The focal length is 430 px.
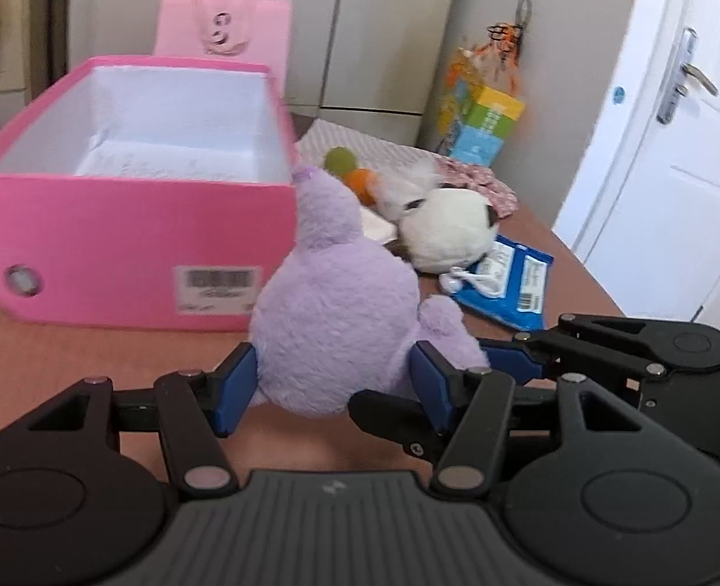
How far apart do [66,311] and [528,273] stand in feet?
1.235

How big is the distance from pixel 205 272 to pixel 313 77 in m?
1.015

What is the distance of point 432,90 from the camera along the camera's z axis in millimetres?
1226

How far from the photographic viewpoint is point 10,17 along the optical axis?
0.680m

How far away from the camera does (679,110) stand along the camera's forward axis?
67.9 centimetres

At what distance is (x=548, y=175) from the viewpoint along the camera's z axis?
2.680 feet

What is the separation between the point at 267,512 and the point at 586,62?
89.9 centimetres

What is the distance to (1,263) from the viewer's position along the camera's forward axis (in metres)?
0.190

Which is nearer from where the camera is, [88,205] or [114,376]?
[88,205]

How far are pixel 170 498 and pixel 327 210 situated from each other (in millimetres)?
113

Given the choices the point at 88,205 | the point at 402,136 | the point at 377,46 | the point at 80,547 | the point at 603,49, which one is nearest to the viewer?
the point at 80,547

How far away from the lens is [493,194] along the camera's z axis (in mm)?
474

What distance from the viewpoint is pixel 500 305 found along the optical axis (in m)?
0.339

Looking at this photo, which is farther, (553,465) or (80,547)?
(553,465)

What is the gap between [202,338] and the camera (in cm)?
26.2

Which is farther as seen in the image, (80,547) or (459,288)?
(459,288)

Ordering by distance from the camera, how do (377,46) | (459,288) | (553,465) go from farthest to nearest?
1. (377,46)
2. (459,288)
3. (553,465)

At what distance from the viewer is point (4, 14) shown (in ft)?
2.181

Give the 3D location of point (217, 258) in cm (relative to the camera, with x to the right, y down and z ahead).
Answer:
(-7.7, -1.8, 22.7)

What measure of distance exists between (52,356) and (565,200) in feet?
2.807

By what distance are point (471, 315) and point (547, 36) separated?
76.9 centimetres

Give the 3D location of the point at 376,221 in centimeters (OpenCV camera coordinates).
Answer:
(1.5, -6.3, 38.2)

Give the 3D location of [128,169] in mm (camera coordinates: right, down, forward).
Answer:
(-238, -124, 386)
